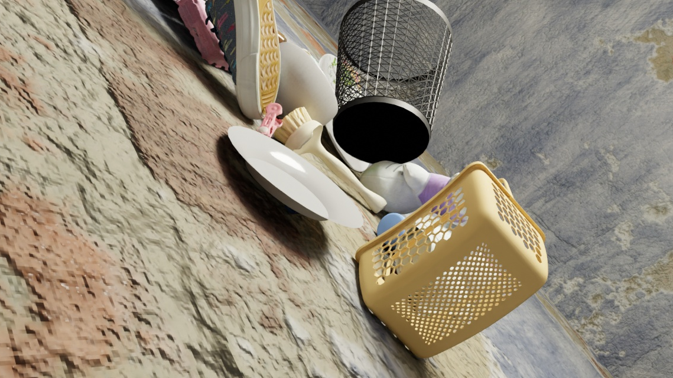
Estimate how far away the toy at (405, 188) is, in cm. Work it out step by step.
Edge pixels: (359, 179), (451, 179)
Actual span ≈ 15.3 cm
Span in pixels = 451 - 359 = 92 px
Focal length ≈ 540 px
Depth = focal length × actual span / span in pixels = 540 × 15.3 / 92 = 89.8 cm
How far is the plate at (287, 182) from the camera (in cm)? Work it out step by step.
Edge pixels: (227, 130), (358, 228)
Actual span ≈ 17.5 cm
Span in pixels = √((358 - 227)² + (228 - 130)²) = 164 px
Depth = focal length × actual span / span in pixels = 540 × 17.5 / 164 = 57.6 cm
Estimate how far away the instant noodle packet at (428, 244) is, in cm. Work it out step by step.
Edge pixels: (434, 207), (434, 315)
Actual span ≈ 16.1 cm
Span in pixels = 315 - 207 = 108 px
Depth = focal length × actual span / span in pixels = 540 × 16.1 / 108 = 80.5 cm
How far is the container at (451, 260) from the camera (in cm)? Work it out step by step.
Edge pixels: (381, 322), (526, 213)
Actual span ≈ 20.1 cm
Span in pixels = √((526 - 381)² + (322 - 213)²) = 181 px
Depth = focal length × actual span / span in pixels = 540 × 20.1 / 181 = 60.0 cm
